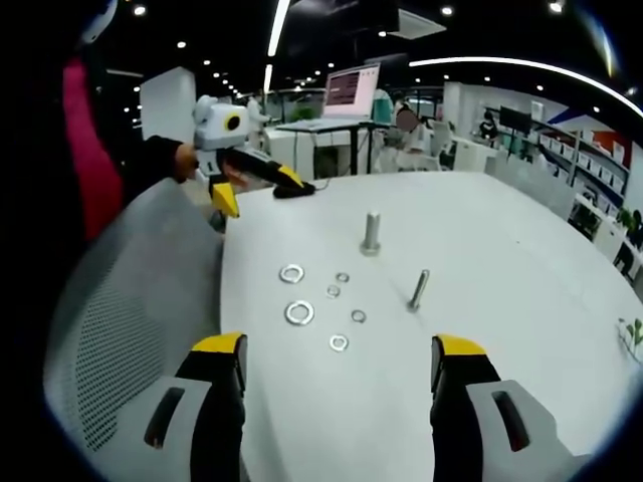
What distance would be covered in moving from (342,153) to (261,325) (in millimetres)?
2170

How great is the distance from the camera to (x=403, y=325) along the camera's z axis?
0.732 feet

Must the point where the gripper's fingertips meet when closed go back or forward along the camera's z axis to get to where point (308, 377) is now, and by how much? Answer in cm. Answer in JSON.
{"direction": "forward", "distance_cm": 5.2}

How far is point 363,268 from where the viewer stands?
307 millimetres

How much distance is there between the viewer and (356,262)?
0.318 m

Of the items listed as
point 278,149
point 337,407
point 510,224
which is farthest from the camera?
point 278,149

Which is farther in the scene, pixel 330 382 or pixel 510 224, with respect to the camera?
pixel 510 224

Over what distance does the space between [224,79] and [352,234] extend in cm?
571.4

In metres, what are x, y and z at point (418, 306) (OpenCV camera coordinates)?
(0.111, 0.077, 0.242)

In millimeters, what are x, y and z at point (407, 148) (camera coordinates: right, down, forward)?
(813, -1015, 1957)

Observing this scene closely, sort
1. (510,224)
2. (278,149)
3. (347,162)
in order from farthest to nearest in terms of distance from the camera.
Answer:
(347,162), (278,149), (510,224)

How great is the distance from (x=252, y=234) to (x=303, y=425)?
333 millimetres

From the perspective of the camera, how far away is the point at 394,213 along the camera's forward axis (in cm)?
45.2

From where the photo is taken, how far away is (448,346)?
11.3 cm

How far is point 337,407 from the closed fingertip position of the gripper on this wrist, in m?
0.088

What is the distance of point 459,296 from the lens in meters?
0.251

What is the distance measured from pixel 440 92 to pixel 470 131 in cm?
121.2

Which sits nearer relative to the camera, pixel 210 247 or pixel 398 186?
pixel 210 247

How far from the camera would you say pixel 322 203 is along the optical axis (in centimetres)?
49.3

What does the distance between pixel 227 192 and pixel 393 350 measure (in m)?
0.252

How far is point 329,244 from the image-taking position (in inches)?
14.07

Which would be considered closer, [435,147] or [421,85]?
[435,147]

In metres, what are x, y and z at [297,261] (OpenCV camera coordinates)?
(-0.048, 0.025, 0.322)

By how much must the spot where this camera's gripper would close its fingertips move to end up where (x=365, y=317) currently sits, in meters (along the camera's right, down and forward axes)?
(0.037, 0.023, 0.110)

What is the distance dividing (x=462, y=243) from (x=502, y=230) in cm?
18.2

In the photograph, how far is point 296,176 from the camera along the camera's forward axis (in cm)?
30.9

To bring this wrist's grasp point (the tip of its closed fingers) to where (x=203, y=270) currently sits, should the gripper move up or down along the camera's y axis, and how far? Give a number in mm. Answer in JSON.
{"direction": "up", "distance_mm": 24}
